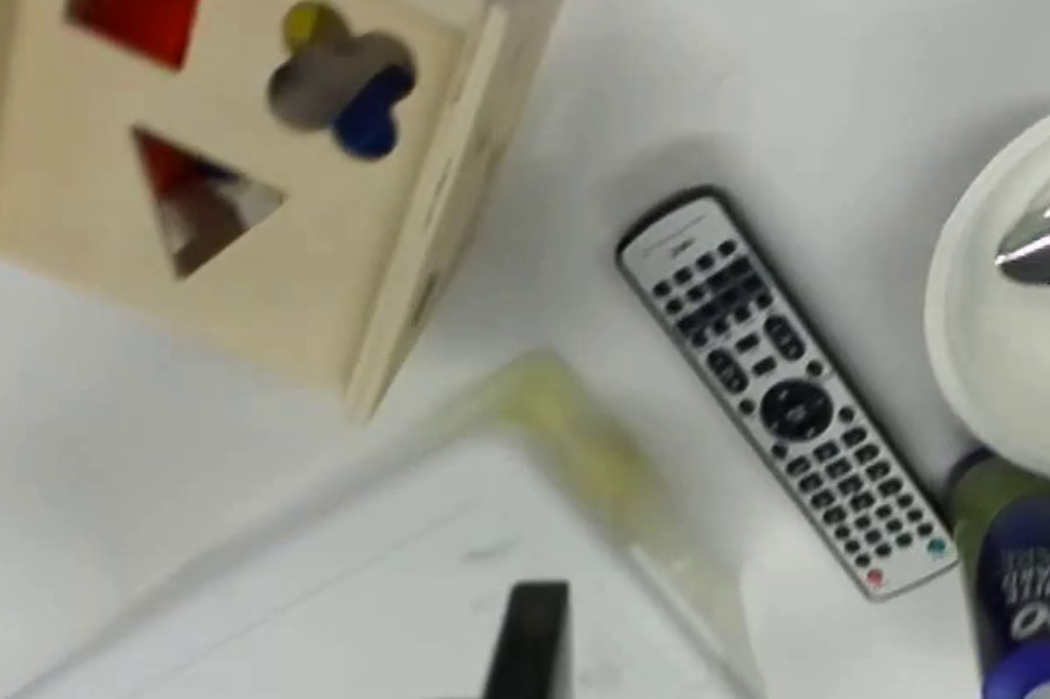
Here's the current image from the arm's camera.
Which side, left or right, should the arm veer to avoid clipping the remote? -> Left.
Suppose a half-photo thumbnail must include the remote. Which half, left or right, should it show? -> Right.
